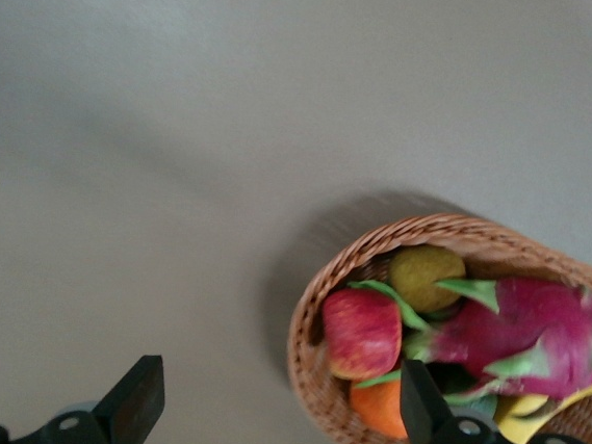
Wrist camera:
Q1. How far is the dragon fruit leaf @ (x=482, y=290) from my fingertips, in metres?
A1. 0.219m

Q2. how far left right up down to get on the wicker basket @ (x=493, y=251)
(in metres)
A2. right 0.167m / up 0.029m

Q3. Can you tell how far the brownish-yellow fruit @ (x=419, y=266) is from the camera, in metres?
A3. 0.334m

Q4. Estimate depth: the wicker basket. (in metres)
A4. 0.341m

Q5. Distance and direction, both horizontal and vertical, from the gripper's aim to the brownish-yellow fruit @ (x=419, y=266), in metres?
A5. right 0.102m / up 0.017m

